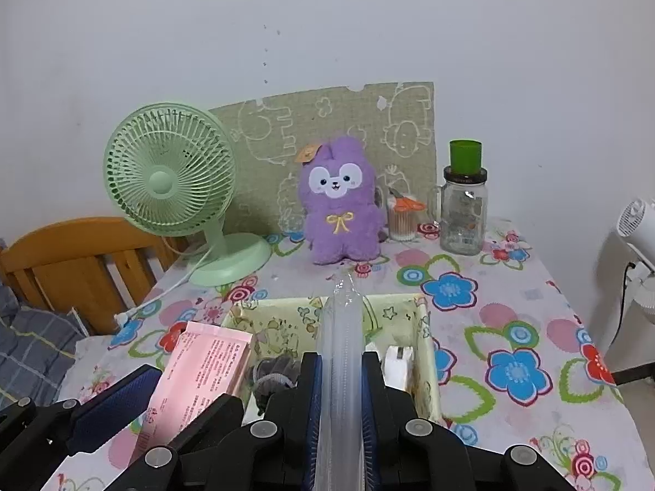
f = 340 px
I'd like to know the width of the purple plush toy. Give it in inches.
4.8 inches
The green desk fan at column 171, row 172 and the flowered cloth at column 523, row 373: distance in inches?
20.4 inches
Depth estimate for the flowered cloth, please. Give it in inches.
13.1 inches
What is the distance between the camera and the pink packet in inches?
5.5 inches
